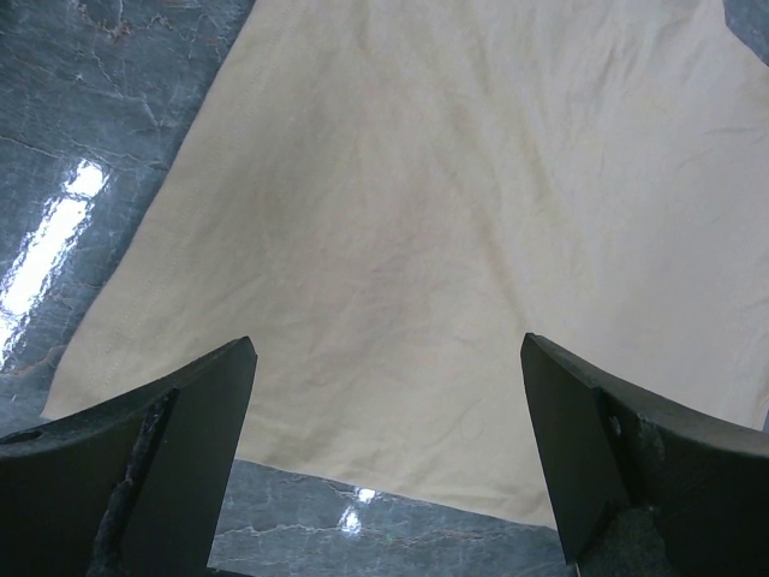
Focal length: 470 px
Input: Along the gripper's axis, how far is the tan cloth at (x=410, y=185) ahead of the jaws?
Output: around 150 millimeters
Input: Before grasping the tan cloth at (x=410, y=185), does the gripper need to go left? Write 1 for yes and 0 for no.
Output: 0
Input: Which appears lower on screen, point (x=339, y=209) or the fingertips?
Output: the fingertips
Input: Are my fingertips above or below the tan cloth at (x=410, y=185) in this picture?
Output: below
